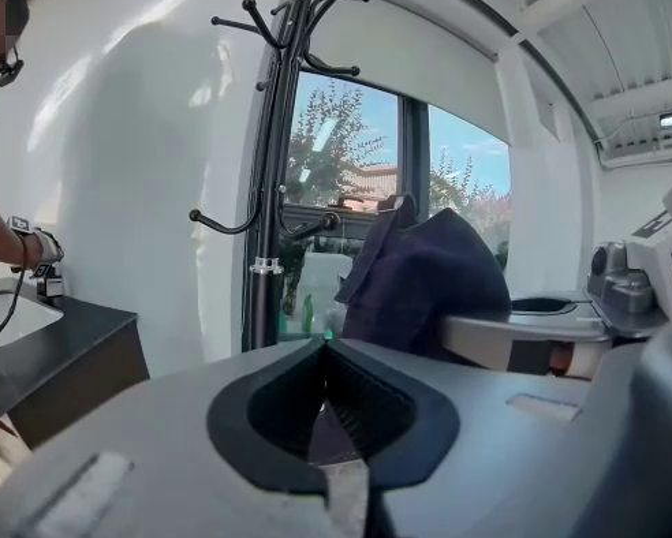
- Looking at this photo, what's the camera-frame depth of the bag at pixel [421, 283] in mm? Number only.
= 118
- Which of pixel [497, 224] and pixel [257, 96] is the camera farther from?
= pixel [497, 224]
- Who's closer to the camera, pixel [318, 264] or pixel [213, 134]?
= pixel [213, 134]
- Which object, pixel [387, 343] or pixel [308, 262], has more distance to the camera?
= pixel [308, 262]
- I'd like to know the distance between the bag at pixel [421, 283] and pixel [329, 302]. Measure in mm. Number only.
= 1059
